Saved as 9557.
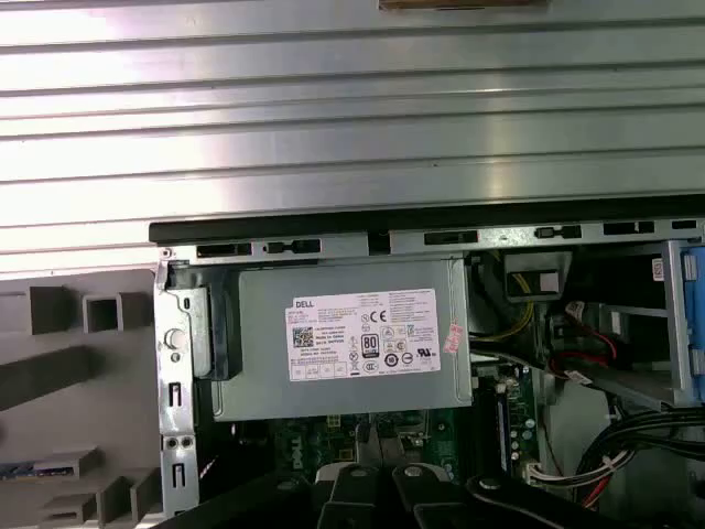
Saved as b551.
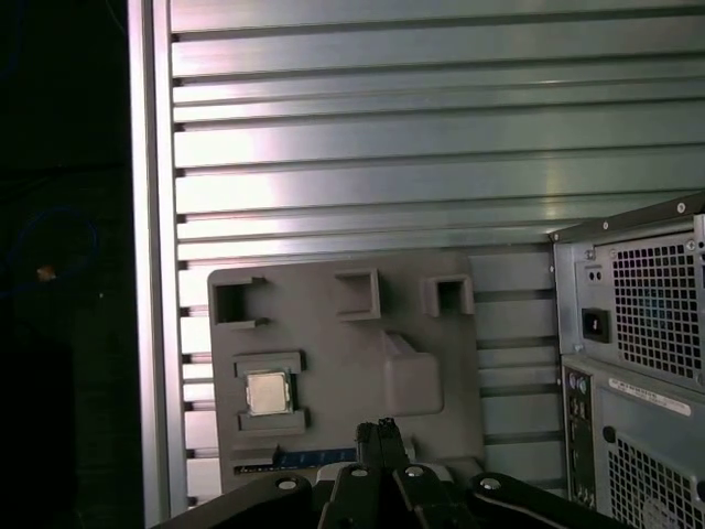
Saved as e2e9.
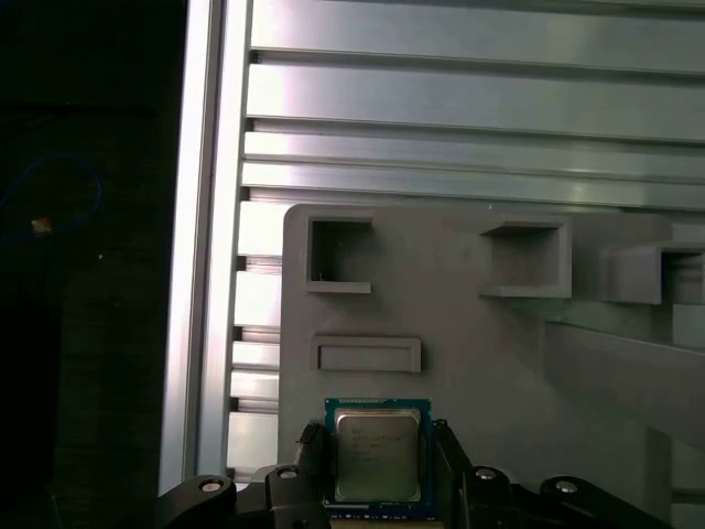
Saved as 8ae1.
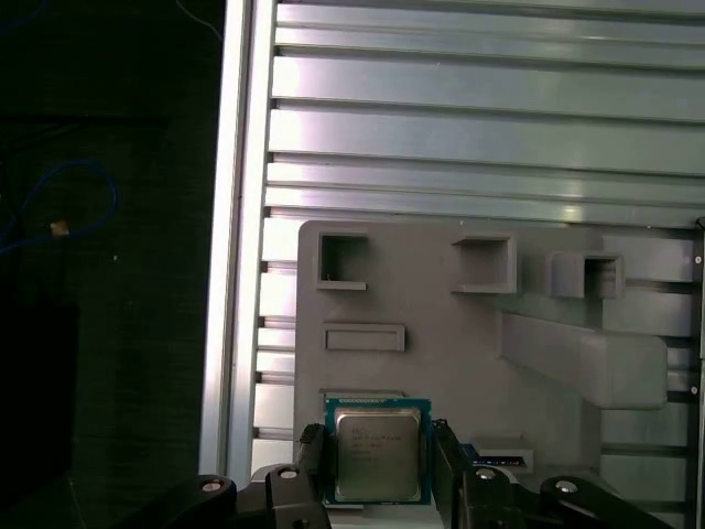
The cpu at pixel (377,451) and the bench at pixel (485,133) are 251 millimeters apart.
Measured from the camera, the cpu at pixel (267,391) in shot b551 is 347 millimeters away.
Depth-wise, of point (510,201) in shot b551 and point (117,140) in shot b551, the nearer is point (510,201) in shot b551.
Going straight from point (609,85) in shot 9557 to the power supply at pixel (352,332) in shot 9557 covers 353 millimeters.
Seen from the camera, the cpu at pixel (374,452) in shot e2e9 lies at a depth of 142 millimeters.
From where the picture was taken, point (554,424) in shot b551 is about 363 millimeters away.
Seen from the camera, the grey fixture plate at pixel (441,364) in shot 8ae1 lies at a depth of 306 millimeters.
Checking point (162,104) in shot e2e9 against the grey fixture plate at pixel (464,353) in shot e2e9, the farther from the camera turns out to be point (162,104) in shot e2e9.
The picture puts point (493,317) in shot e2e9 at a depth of 239 millimeters.
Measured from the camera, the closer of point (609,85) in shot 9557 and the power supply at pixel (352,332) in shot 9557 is the power supply at pixel (352,332) in shot 9557.
